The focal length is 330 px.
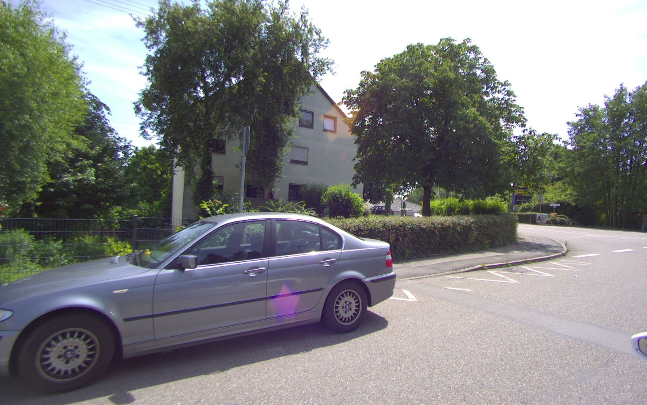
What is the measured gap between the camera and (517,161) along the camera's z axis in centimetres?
1424

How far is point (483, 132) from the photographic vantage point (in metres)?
13.2

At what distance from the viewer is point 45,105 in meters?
8.66

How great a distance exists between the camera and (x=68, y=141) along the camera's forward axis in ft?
33.0

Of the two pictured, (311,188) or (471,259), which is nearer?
(471,259)

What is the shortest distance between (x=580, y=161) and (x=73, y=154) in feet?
144

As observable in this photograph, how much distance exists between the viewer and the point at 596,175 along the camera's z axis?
34.4 m

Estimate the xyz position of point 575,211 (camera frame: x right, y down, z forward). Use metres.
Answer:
(31.24, 0.73, 41.53)

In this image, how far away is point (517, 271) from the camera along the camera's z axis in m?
8.06

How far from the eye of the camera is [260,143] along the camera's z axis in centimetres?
1750

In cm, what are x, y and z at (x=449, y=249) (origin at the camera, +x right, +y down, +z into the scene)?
(390, 135, 1047)

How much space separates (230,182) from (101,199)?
1099 centimetres

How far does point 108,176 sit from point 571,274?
1486 cm

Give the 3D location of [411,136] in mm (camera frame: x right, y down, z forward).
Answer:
(4023, -3078, 15509)

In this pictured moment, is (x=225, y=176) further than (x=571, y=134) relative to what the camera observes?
No

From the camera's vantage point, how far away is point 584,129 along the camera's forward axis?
3914 cm

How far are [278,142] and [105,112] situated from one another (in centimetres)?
783

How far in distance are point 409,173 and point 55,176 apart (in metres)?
15.0

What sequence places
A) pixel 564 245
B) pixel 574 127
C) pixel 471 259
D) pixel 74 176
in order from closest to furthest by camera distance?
1. pixel 471 259
2. pixel 74 176
3. pixel 564 245
4. pixel 574 127

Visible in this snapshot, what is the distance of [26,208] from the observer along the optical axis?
34.1 feet

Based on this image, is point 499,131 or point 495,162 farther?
point 499,131

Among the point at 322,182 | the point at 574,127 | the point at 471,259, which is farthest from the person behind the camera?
the point at 574,127

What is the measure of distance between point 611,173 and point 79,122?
42.5 m
